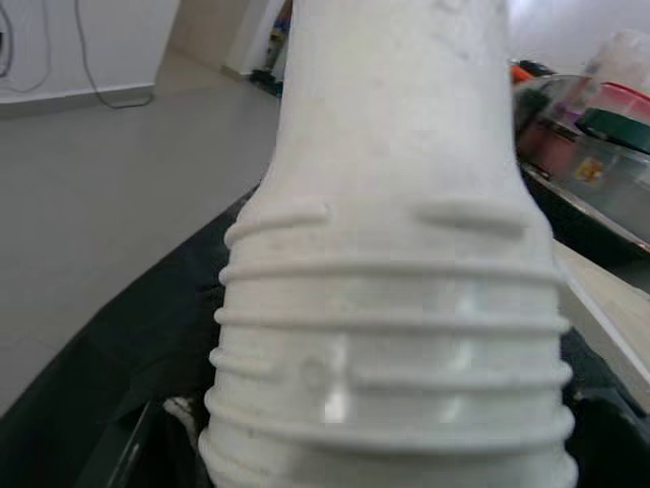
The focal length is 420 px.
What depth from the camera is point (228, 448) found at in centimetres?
6.0

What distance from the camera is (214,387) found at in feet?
0.212

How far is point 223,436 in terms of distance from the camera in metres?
0.061

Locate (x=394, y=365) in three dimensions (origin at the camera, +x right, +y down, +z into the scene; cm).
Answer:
(0.9, 1.7, 5.7)

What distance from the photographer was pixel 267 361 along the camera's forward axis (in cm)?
6.1

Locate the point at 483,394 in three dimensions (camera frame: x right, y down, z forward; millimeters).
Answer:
(21, 21, 58)

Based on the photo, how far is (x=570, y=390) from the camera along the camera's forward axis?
6.7 cm

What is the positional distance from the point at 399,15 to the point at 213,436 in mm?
68

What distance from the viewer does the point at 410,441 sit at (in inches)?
2.20

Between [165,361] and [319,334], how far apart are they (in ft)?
0.092

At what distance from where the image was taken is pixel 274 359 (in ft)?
0.199

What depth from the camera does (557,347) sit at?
0.217 ft

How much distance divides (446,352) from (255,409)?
28 mm

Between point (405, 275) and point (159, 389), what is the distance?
4.2cm

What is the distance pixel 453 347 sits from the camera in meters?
0.058

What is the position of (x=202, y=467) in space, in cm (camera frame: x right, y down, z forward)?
(-2.0, 3.4, 6.5)

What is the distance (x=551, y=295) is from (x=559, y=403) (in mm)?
16
